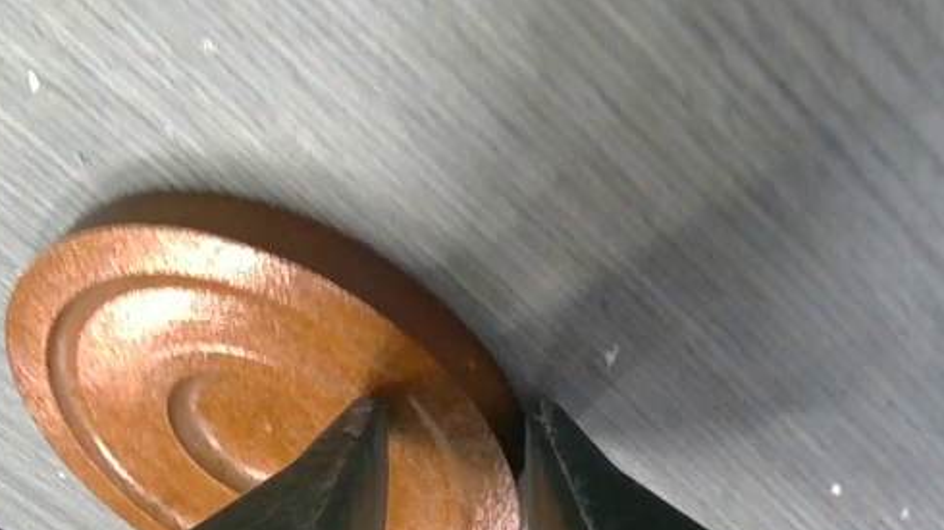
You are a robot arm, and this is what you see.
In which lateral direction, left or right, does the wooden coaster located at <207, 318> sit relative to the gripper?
Left
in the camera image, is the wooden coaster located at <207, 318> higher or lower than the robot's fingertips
Higher
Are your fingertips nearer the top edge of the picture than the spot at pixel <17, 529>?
Yes
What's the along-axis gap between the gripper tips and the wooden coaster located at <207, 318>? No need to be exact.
About 0.01 metres
